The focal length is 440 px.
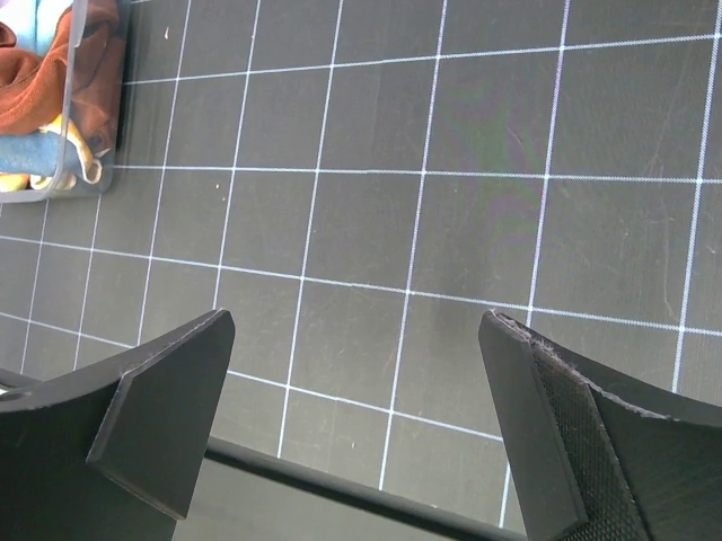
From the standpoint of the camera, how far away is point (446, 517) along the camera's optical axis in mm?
370

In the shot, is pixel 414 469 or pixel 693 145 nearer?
pixel 693 145

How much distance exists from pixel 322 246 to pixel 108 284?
0.978ft

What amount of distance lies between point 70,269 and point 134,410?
59.0 cm

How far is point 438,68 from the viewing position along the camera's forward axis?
40.1 cm

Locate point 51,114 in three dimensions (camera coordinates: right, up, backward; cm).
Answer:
(-35.1, 17.5, -49.2)

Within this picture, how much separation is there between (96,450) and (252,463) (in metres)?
0.413

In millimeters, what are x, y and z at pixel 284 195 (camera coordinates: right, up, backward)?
(-80, 77, -454)

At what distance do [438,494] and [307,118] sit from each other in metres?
0.374

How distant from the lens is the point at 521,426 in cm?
11.6

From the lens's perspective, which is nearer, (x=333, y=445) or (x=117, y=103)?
(x=333, y=445)

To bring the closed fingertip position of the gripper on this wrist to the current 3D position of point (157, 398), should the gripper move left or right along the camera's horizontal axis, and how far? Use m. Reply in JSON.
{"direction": "left", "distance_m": 0.043}

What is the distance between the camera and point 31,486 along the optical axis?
0.063 meters

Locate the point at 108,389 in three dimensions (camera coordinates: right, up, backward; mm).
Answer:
(-47, -22, -80)

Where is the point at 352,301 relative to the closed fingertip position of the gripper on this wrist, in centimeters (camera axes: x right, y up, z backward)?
(-0.7, -1.2, -26.7)

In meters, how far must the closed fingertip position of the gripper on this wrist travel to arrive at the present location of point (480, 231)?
0.254

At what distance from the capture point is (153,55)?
1.782 ft

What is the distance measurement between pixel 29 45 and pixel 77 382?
637mm

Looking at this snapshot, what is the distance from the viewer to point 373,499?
0.396m

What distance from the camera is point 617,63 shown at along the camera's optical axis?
0.344 metres

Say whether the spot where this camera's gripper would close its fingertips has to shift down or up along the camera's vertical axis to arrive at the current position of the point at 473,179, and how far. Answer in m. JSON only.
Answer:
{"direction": "up", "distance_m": 0.096}

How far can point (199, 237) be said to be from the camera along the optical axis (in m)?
0.493

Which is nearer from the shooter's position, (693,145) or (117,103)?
(693,145)

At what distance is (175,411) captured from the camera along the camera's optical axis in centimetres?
10.6

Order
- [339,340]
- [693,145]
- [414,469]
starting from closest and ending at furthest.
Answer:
[693,145]
[414,469]
[339,340]

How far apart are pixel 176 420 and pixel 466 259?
0.307 meters

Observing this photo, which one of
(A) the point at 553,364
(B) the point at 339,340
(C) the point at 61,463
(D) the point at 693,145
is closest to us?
(C) the point at 61,463
